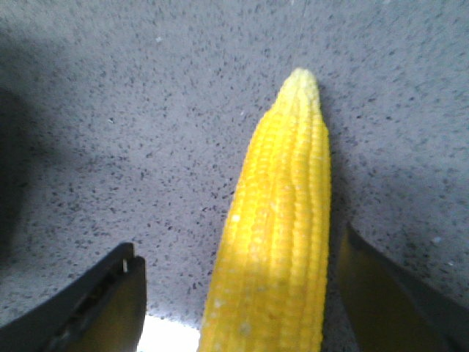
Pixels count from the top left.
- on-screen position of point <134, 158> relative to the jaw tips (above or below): above
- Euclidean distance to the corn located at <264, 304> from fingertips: 36 millimeters
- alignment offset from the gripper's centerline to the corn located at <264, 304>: right 10 millimeters, down 30 millimeters
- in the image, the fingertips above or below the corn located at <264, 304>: above
